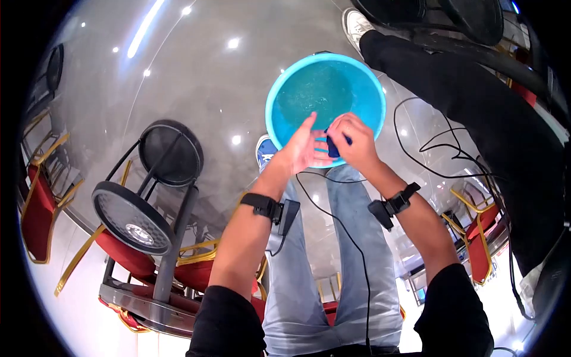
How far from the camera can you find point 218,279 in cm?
24.6

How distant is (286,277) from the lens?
427 millimetres

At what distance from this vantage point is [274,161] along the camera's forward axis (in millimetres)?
345

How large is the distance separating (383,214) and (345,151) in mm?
155

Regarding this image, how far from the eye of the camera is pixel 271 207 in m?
0.320

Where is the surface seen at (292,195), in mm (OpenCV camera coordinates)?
(-22, 48, 736)

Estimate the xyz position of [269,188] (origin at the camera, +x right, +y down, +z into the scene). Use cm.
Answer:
(-5.2, 0.8, 33.0)

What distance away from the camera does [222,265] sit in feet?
0.855

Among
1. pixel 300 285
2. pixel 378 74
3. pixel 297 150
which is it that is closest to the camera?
pixel 297 150

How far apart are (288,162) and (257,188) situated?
7.9 centimetres

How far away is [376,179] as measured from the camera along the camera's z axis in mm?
351

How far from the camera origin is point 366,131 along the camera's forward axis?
319 millimetres

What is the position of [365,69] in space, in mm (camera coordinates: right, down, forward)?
(163, -280, 362)

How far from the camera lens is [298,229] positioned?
61.3cm

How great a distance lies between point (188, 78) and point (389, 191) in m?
0.742

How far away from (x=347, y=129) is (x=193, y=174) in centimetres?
72.5

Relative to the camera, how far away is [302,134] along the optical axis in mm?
361

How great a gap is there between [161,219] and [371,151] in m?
0.567

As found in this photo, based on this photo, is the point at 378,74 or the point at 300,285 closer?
the point at 300,285

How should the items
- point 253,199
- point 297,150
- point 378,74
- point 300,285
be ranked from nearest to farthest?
point 253,199, point 297,150, point 300,285, point 378,74

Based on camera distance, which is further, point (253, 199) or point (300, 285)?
point (300, 285)

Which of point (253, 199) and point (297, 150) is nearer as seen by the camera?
point (253, 199)

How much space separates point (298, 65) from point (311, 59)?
0.110 ft
